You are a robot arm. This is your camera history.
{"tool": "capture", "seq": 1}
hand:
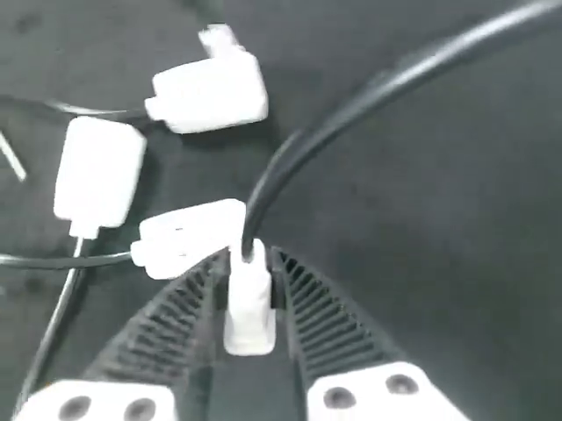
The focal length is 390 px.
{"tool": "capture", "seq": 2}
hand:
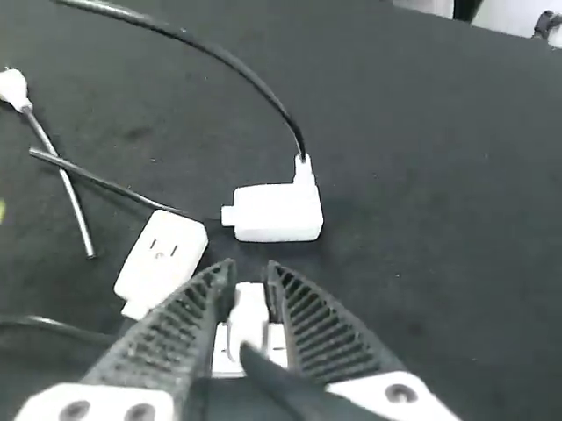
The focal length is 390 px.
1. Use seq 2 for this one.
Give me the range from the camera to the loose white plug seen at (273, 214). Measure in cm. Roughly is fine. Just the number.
22
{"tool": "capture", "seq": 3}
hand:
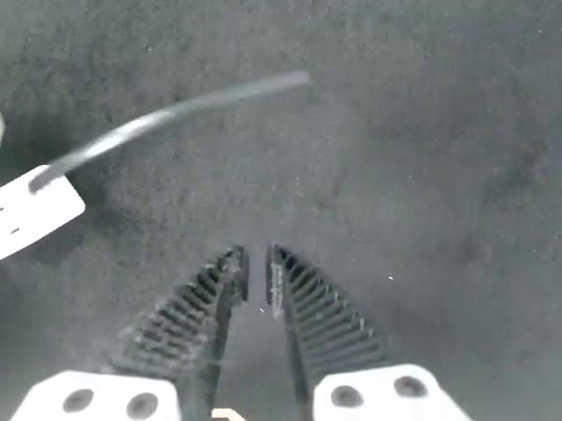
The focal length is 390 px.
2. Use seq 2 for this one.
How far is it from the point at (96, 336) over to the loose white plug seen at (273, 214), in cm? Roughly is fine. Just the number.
11
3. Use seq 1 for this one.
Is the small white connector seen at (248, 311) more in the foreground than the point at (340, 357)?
no
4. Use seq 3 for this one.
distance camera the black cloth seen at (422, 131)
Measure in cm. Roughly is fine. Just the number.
22
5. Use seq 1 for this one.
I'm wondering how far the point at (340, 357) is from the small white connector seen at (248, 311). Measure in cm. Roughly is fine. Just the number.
4
